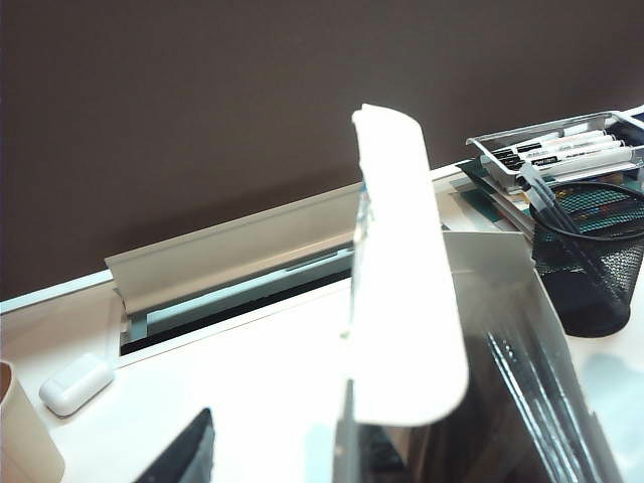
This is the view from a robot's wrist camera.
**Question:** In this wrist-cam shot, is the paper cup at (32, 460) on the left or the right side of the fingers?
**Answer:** Left

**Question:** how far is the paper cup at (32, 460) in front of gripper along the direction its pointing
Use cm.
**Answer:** Approx. 13.6 centimeters

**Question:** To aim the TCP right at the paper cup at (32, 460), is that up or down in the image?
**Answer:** Down

